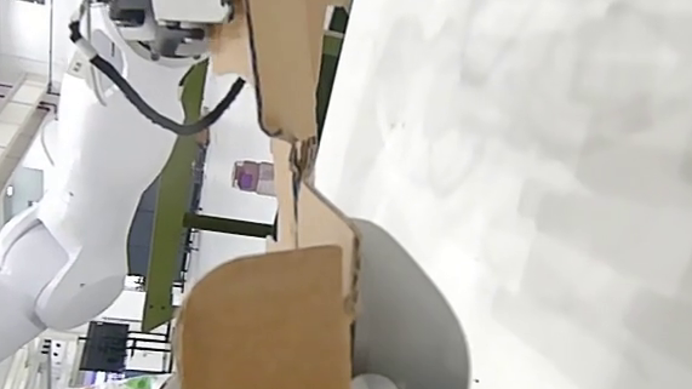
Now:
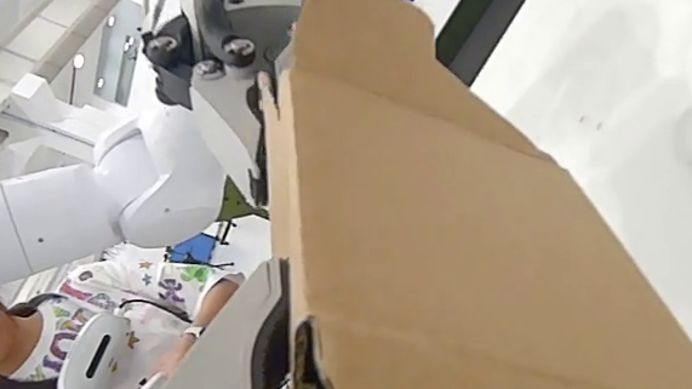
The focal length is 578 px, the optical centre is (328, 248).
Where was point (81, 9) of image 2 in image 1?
out of view
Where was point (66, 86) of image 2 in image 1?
out of view
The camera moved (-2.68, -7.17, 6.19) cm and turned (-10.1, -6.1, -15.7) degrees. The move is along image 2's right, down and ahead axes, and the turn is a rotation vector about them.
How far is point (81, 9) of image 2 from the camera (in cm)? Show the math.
Same point in image 1: out of view, so can't triangulate
Estimated depth ≈ 565.2 cm
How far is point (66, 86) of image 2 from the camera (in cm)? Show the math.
Same point in image 1: out of view, so can't triangulate
Estimated depth ≈ 565.1 cm
